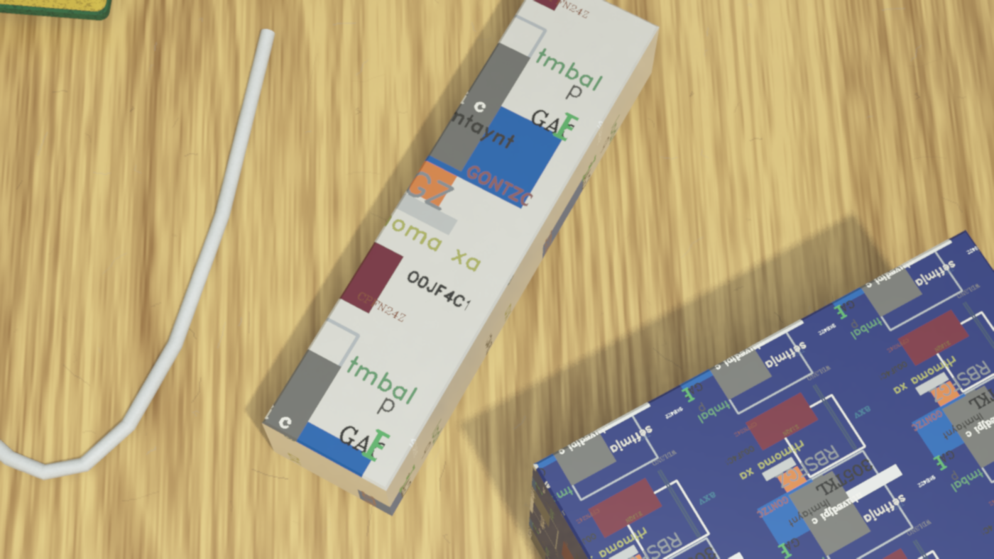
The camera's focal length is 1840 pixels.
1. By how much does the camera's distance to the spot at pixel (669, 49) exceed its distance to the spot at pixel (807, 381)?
13.9 centimetres more distance.
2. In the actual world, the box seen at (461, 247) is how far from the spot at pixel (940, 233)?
Roughly 17.0 centimetres in a straight line.
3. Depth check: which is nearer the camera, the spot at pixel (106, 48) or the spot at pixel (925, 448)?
The spot at pixel (925, 448) is nearer the lens.
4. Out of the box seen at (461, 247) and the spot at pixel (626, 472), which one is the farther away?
The box seen at (461, 247).
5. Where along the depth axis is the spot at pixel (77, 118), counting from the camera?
Its depth is about 65.2 centimetres.
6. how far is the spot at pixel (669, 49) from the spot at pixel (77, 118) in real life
About 21.2 centimetres apart.
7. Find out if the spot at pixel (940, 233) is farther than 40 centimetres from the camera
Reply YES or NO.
YES
